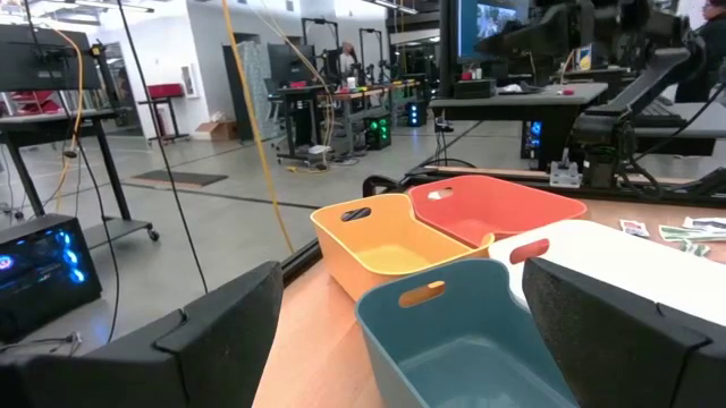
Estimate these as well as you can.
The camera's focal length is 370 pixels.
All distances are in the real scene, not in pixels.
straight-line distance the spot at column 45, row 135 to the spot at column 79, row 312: 0.83 metres
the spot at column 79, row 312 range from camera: 1.66 metres
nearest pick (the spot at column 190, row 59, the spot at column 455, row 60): The spot at column 455, row 60
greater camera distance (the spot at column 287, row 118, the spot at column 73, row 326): The spot at column 287, row 118
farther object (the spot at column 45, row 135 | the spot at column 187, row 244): The spot at column 187, row 244
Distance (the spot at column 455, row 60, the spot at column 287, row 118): 3.14 metres
